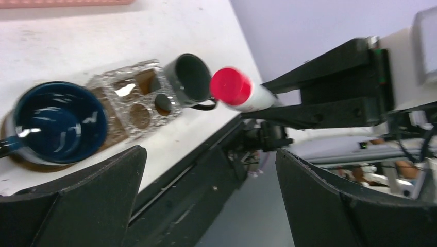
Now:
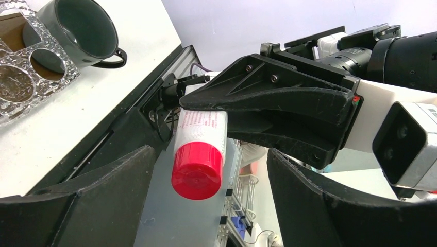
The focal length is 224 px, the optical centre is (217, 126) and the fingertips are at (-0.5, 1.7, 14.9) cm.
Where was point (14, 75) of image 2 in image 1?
[139, 110]
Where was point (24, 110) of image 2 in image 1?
[143, 135]
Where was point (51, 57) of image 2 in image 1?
[166, 99]
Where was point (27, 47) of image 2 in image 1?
[153, 91]
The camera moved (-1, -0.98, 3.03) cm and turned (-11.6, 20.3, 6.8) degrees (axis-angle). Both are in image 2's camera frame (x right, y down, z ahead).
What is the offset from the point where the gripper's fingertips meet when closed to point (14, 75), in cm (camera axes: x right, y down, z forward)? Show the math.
Same point in image 1: (139, 110)
Lens distortion: small, but there's too little parallax to triangulate reliably
Depth by eye ≈ 21.8 cm
Right of the camera ≈ -20.1 cm
Down from the camera ≈ -5.0 cm
From the fingertips = (right, down, depth) - fingertips = (-20.1, -5.0, 21.8) - (-0.5, 1.7, 14.9) = (-19.6, -6.7, 6.9) cm
Between the fingers? no
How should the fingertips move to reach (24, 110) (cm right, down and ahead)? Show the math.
Same point in image 1: (143, 135)
Lens distortion: small, but there's too little parallax to triangulate reliably
Depth by eye ≈ 21.9 cm
Right of the camera ≈ -19.2 cm
Down from the camera ≈ -1.6 cm
From the fingertips = (right, down, depth) - fingertips = (-19.2, -1.6, 21.9) - (-0.5, 1.7, 14.9) = (-18.7, -3.3, 7.0) cm
Between the fingers? no
